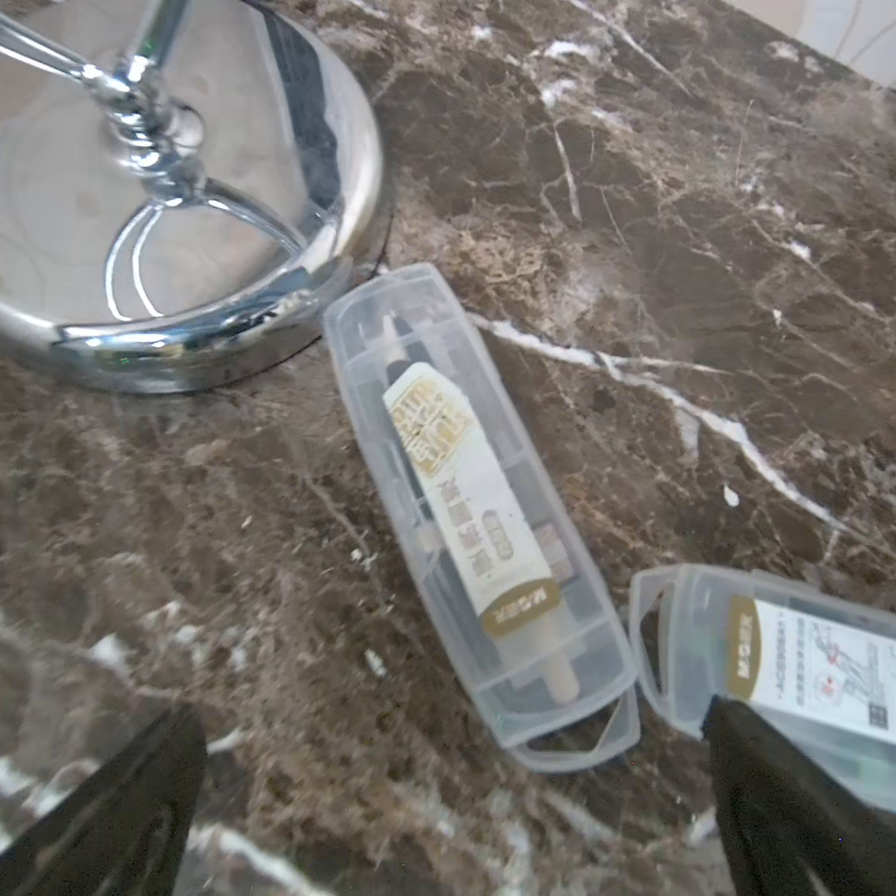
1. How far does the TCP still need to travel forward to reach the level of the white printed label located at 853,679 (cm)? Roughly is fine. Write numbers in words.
Three centimetres.
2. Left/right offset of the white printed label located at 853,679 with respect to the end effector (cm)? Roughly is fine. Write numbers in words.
Eleven centimetres to the right.
